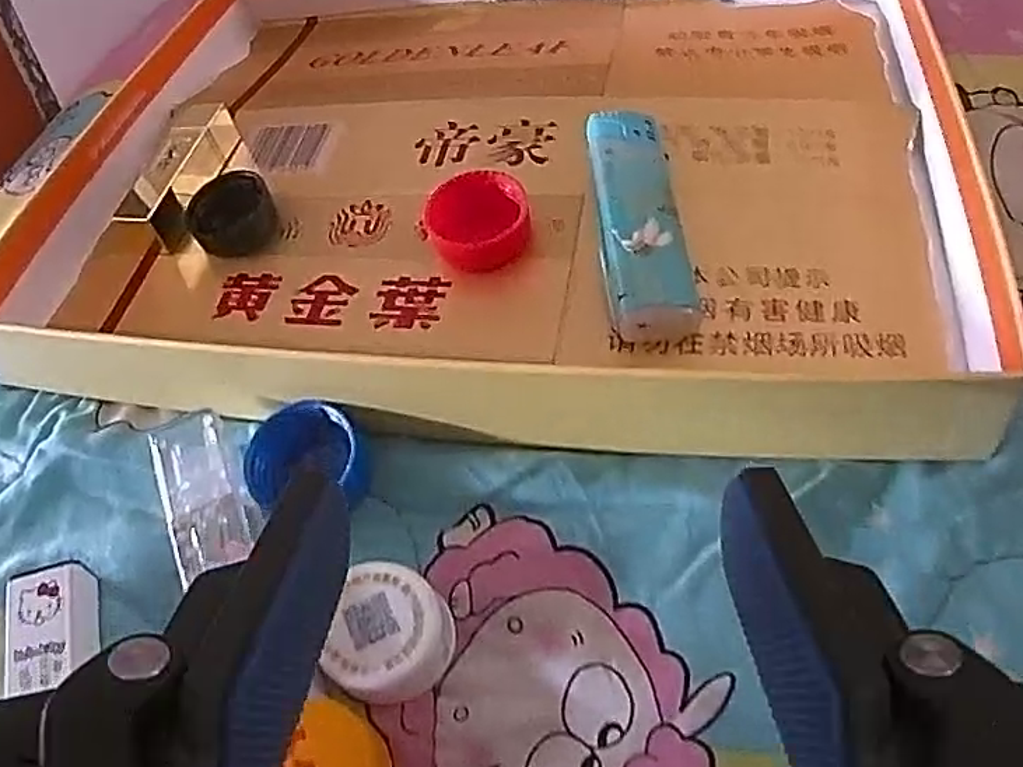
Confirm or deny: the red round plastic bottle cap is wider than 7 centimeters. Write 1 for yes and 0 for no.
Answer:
0
